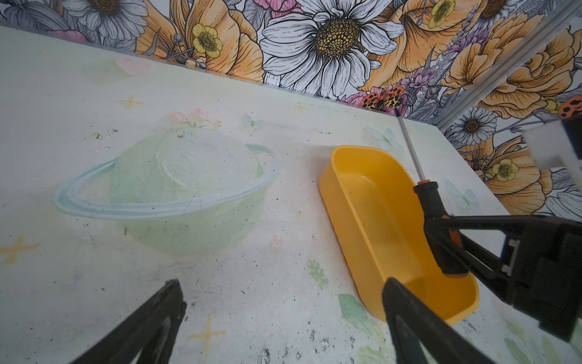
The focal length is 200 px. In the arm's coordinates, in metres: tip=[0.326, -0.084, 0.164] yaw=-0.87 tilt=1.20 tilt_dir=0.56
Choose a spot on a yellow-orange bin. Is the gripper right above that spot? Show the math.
Yellow-orange bin: at (366, 183)
Where the gripper would land: (232, 332)
Error right in the picture ≈ 0.236 m
Error up in the picture ≈ 0.234 m
Picture right, in the arm's axes = (cos(yaw), sin(yaw)) = (cos(-0.87), sin(-0.87)) = (0.645, -0.764)
Picture up, in the arm's axes = (-sin(yaw), cos(yaw)) = (0.764, 0.645)
Move = error right × picture right + error up × picture up = 0.236 × (0.645, -0.764) + 0.234 × (0.764, 0.645) = (0.331, -0.029) m
Target = tip + move = (0.326, -0.084) + (0.331, -0.029) = (0.657, -0.113) m
Distance to move = √(0.331² + (-0.029)²) = 0.332 m
Lined up (within 0.02 m)? 0.332 ≥ 0.02, so no
